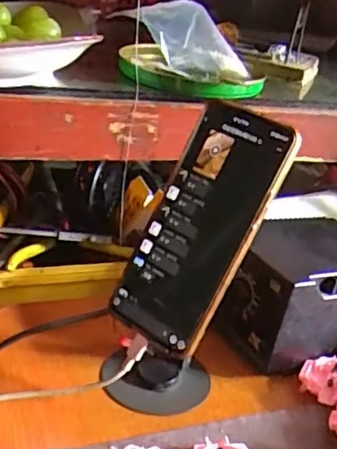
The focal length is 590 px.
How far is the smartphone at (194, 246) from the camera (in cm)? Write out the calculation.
Opposite edges: (260, 114), (146, 338)
Physical span across the line of sight ≈ 16.8 cm
Span in the image = √((260 − 146)² + (338 − 114)²) = 251 px
Distance = focal length × physical span / span in the image = 590 × 16.8 / 251 = 39.5 cm
